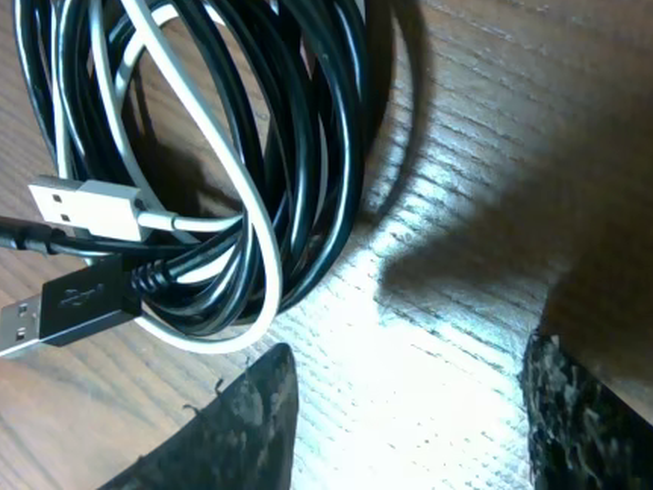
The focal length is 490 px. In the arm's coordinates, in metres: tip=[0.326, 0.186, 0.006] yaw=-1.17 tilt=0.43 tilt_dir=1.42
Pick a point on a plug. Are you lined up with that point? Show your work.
Plug: pixel (88, 301)
Spot straight below the gripper: (424, 357)
Gap right in the picture ≈ -0.071 m
Gap up in the picture ≈ 0.012 m
Picture right, in the arm's axes = (cos(yaw), sin(yaw)) = (cos(-1.17), sin(-1.17)) = (0.390, -0.921)
Picture up, in the arm's axes = (-sin(yaw), cos(yaw)) = (0.921, 0.390)
Move = gap right × picture right + gap up × picture up = -0.071 × (0.390, -0.921) + 0.012 × (0.921, 0.390) = (-0.017, 0.070) m
Goal = tip + move = (0.326, 0.186) + (-0.017, 0.070) = (0.309, 0.256) m
Length of the move = √((-0.017)² + 0.070²) = 0.072 m
Lined up (within 0.02 m)? 0.072 ≥ 0.02, so no
